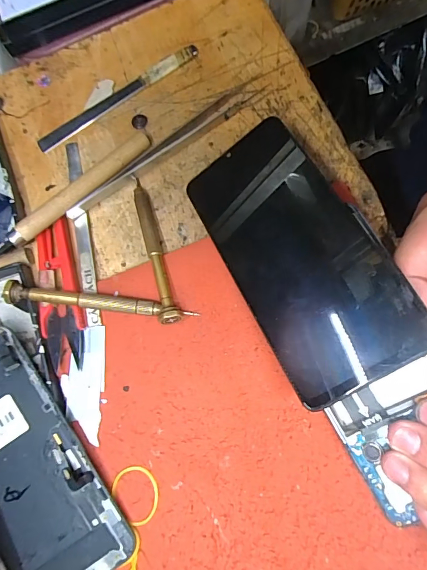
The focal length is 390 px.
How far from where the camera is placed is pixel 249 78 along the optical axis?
0.27 metres

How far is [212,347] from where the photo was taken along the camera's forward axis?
0.23 metres

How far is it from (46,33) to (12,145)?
0.11 meters

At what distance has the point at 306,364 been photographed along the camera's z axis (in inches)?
7.71

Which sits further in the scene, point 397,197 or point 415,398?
point 397,197

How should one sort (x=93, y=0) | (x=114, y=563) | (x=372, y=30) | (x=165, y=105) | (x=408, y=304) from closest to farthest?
(x=408, y=304) → (x=114, y=563) → (x=165, y=105) → (x=93, y=0) → (x=372, y=30)

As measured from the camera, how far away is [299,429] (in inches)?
8.42

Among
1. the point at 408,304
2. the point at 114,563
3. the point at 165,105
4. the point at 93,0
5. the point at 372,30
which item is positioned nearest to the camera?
the point at 408,304

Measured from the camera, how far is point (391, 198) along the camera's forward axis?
43.2cm

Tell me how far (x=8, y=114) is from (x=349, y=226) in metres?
0.25

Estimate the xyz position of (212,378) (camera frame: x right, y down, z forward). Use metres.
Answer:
(-0.001, 0.054, 0.223)

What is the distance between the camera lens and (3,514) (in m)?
0.21

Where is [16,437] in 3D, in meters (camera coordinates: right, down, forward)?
(-0.106, 0.082, 0.209)

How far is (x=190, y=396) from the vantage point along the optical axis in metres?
0.22

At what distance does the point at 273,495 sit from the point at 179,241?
156 mm

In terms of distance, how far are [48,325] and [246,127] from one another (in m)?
0.18

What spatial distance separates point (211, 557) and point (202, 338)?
0.11 metres

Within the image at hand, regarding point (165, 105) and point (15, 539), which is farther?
point (165, 105)

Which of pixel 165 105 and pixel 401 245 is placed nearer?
pixel 401 245

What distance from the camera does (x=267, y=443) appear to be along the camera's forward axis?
0.21m

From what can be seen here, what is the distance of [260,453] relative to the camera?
0.21 metres

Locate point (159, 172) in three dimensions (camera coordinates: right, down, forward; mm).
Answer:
(-36, -75, 258)

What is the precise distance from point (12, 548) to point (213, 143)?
262 mm
